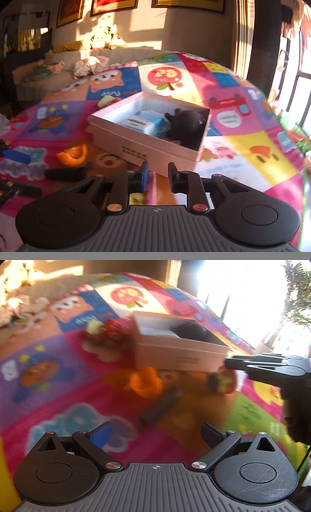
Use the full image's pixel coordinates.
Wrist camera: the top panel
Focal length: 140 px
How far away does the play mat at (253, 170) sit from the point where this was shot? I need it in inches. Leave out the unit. 9.7
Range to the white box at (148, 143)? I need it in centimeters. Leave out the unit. 21.3
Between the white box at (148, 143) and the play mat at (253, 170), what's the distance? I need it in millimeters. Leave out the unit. 225
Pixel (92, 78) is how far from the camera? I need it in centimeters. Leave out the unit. 50.1
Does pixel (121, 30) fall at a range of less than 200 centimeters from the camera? Yes.
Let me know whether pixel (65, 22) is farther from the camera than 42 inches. Yes.
